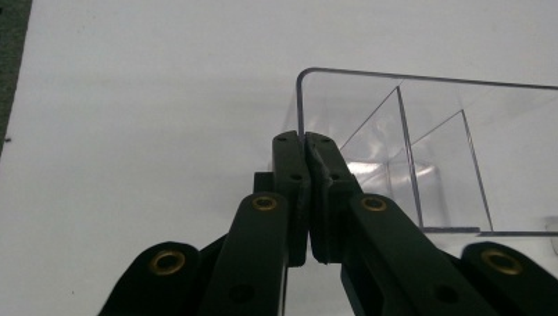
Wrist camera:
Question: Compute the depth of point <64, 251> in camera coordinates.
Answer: 17.5cm.

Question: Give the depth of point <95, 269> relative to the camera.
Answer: 17.5cm.

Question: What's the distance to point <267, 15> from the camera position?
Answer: 23.7cm.

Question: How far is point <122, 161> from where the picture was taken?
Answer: 19.3cm.

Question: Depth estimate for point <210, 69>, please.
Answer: 21.8cm.

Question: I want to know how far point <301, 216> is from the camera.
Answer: 8.5cm.

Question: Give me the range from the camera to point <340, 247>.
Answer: 8.3cm.

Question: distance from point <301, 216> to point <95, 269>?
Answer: 15.3cm.

